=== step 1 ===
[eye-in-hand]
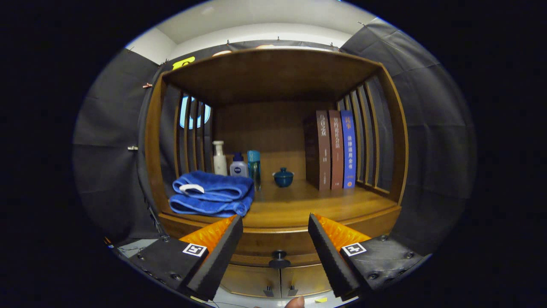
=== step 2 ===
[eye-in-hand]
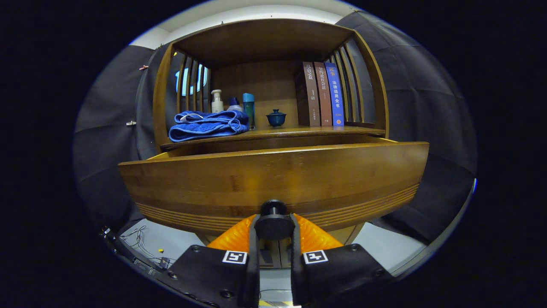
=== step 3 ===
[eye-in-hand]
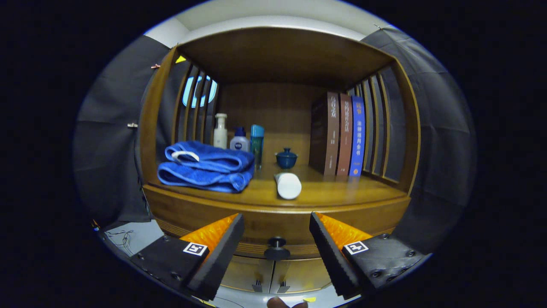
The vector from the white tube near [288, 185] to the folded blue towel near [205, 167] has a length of 15.6 centimetres.
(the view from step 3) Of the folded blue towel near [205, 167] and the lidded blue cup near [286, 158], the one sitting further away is the lidded blue cup.
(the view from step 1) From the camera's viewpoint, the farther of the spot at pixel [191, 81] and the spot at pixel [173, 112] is the spot at pixel [173, 112].
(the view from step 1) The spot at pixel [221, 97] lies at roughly 50.8 centimetres from the camera.
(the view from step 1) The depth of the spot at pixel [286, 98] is 59.2 centimetres.
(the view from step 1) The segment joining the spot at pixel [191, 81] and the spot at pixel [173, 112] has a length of 91.1 centimetres.
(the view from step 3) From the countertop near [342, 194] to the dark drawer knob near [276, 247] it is 16.5 centimetres.
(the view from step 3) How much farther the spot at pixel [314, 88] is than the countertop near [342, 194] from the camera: 26.8 centimetres.
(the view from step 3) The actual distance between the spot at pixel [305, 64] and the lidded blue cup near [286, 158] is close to 36.9 centimetres.
